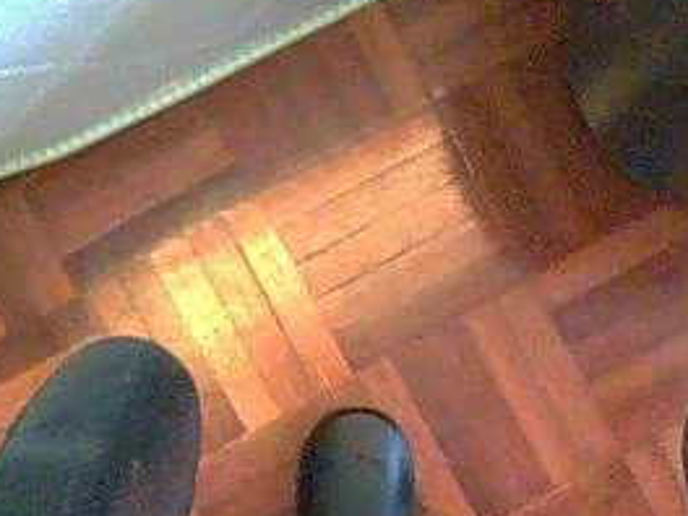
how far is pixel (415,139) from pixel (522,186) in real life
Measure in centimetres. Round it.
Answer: About 7 centimetres apart.
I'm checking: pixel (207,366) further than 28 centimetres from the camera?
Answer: Yes
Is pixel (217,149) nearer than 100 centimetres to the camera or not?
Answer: Yes
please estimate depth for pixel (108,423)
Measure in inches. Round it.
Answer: Approximately 3 inches.
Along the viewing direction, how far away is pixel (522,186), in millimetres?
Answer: Somewhere near 656 millimetres.
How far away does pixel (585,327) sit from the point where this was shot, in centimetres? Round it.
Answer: Roughly 65 centimetres from the viewpoint.
